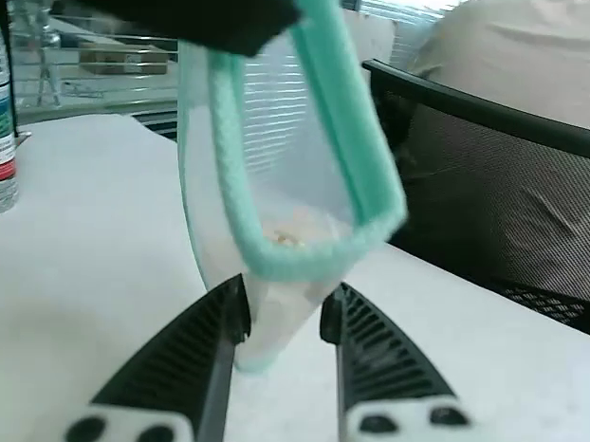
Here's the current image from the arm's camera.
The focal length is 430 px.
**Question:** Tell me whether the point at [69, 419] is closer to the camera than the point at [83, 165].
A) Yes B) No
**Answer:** A

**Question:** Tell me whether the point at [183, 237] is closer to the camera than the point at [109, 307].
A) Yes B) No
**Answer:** B

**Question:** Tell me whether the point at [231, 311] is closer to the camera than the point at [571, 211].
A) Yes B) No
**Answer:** A

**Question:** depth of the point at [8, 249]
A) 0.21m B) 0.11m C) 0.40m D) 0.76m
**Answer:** C

